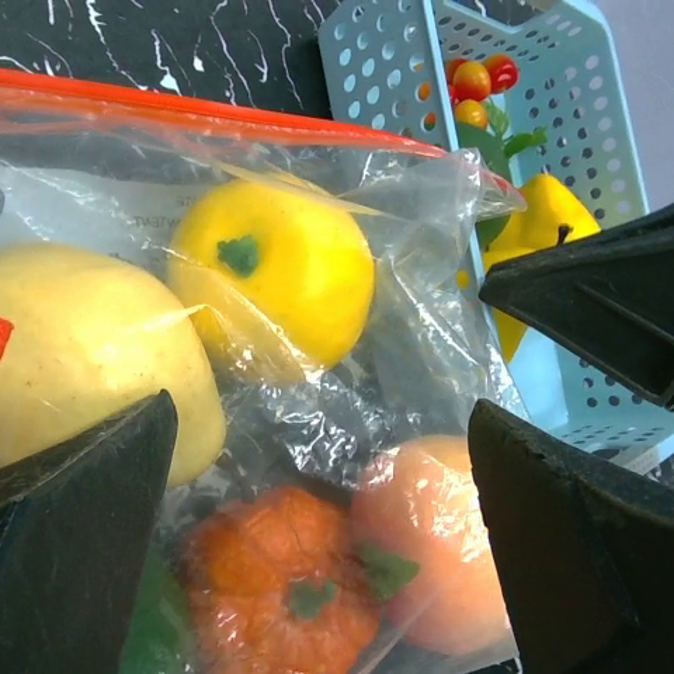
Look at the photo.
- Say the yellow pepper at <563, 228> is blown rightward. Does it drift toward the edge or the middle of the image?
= the edge
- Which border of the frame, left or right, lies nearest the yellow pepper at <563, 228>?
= right
